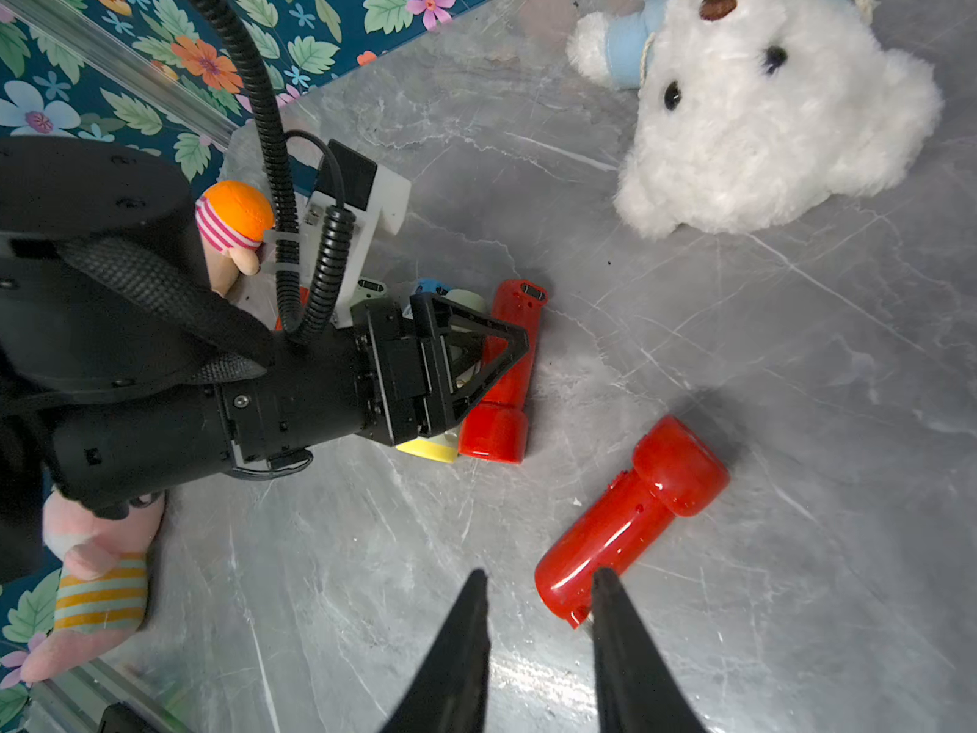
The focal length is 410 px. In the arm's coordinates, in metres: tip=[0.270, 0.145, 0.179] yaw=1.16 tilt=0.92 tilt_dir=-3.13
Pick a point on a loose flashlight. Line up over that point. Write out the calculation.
Loose flashlight: pixel (622, 527)
Spot straight below the gripper: (672, 547)
Offset right in the picture ≈ -0.018 m
Offset up in the picture ≈ 0.009 m
Picture right, in the arm's axes = (cos(yaw), sin(yaw)) = (cos(1.16), sin(1.16)) = (0.399, 0.917)
Picture up, in the arm's axes = (-sin(yaw), cos(yaw)) = (-0.917, 0.399)
Move = offset right × picture right + offset up × picture up = -0.018 × (0.399, 0.917) + 0.009 × (-0.917, 0.399) = (-0.015, -0.013) m
Target = tip + move = (0.270, 0.145) + (-0.015, -0.013) = (0.255, 0.132) m
Distance to move = √((-0.015)² + (-0.013)²) = 0.01985 m
Already lined up (within 0.02 m)? 0.01985 < 0.02, so yes
